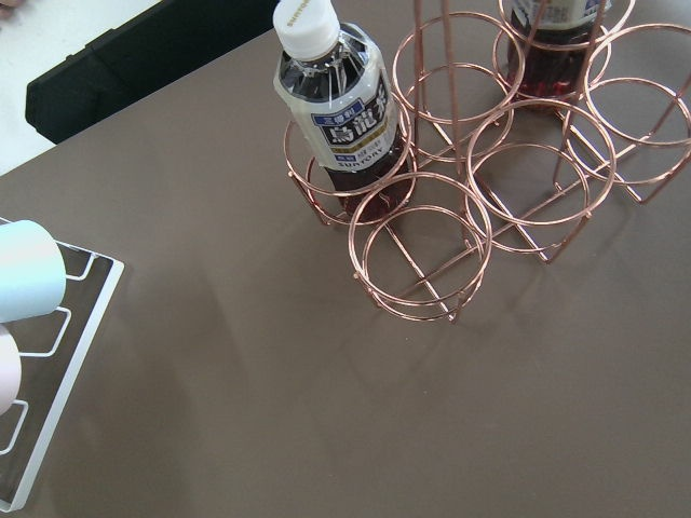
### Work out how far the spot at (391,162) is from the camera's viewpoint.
I'd estimate 13.7 in.

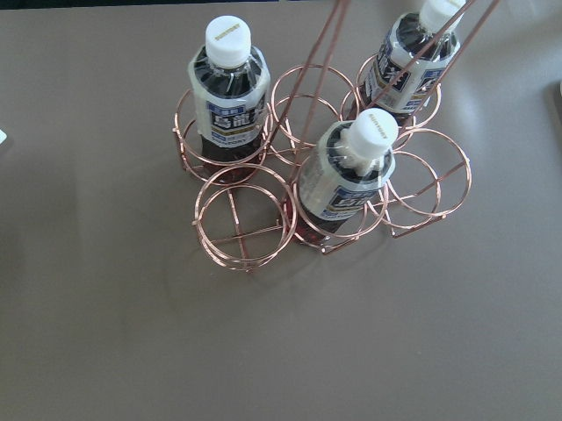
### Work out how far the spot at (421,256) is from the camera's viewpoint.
I'd estimate 19.0 in.

